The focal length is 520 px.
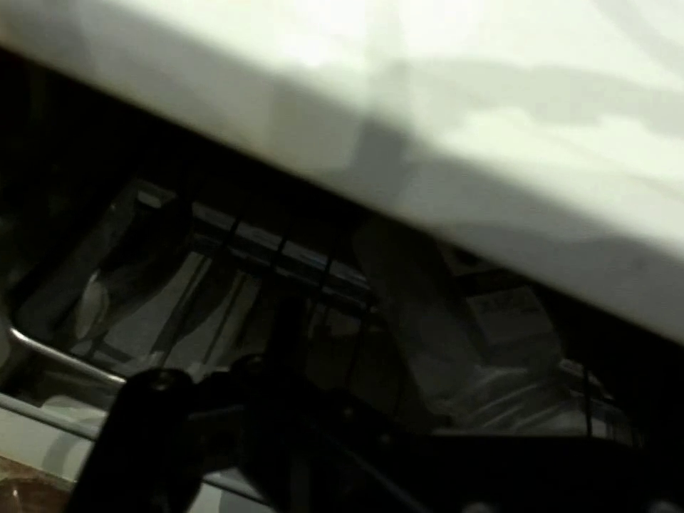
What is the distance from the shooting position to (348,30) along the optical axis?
0.067m

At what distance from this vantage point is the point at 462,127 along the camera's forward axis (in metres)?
0.065

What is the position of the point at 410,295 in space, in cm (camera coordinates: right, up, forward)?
(2.5, -1.4, 18.8)

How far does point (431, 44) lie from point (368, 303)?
7.58 inches

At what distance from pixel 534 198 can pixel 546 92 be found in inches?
0.72

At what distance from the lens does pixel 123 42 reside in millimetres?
64

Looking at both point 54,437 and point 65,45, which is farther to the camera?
point 54,437

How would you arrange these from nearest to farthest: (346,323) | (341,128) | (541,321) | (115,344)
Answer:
(341,128), (541,321), (115,344), (346,323)

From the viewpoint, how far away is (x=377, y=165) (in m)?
0.067

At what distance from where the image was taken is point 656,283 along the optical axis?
0.232 feet

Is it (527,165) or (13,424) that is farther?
(13,424)

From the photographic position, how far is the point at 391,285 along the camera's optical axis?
0.649 ft

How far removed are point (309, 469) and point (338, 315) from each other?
161mm

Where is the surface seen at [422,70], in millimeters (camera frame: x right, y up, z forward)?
(11, 24, 68)

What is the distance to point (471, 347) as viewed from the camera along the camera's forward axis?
0.543ft

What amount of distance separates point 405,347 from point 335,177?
0.132m

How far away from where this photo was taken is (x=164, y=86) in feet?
0.218
